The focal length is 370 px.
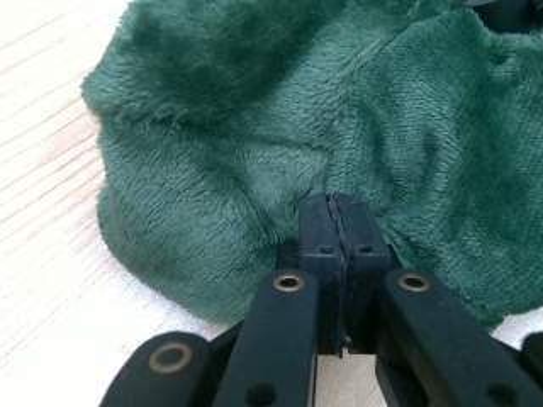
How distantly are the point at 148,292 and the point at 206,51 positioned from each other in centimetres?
8.0

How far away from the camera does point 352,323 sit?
0.265 feet

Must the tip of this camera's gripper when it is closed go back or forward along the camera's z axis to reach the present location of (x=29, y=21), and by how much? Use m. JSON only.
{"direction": "forward", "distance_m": 0.049}

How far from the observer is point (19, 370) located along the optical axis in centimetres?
11.5

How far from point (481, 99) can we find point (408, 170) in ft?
0.107

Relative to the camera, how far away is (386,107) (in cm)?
11.3

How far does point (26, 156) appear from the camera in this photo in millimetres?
140

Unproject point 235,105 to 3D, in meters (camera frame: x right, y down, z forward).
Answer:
(-0.011, -0.031, 0.118)

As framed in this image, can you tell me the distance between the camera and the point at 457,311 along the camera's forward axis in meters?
0.062

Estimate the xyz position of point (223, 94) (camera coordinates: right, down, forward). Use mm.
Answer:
(-15, -34, 115)

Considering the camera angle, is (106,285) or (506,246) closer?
(506,246)

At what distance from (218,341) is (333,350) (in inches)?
1.11

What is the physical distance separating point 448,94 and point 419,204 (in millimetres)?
40

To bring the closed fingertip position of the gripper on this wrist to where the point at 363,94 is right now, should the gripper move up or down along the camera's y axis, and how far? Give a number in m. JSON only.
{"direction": "up", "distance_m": 0.042}

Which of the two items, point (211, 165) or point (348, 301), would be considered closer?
point (348, 301)

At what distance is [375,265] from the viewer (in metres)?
0.076

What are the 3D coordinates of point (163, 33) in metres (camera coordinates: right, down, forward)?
(-0.030, -0.048, 0.106)

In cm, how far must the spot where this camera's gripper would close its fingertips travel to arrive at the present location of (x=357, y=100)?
4.1

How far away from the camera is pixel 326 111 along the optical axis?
0.376 ft

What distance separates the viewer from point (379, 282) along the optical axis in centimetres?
7.7

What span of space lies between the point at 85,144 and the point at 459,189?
130mm

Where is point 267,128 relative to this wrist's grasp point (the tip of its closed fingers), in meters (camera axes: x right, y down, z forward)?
(-0.017, -0.032, 0.007)

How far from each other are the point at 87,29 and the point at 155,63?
8.0 centimetres

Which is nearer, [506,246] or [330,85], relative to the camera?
[506,246]

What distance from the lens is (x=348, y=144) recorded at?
9.6 cm
